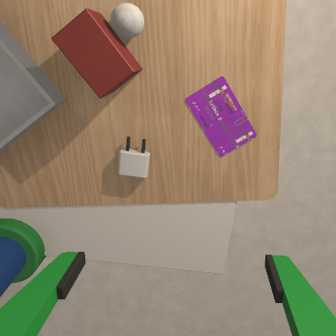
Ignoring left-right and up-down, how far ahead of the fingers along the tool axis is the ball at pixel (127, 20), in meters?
0.256 m
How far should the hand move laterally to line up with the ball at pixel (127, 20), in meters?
0.067 m left
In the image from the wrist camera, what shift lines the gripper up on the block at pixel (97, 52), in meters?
0.095 m left / 0.077 m up
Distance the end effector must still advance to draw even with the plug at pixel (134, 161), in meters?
0.277 m
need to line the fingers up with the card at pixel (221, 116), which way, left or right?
right
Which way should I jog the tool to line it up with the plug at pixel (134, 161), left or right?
left
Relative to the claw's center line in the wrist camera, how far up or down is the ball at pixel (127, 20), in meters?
0.109 m up
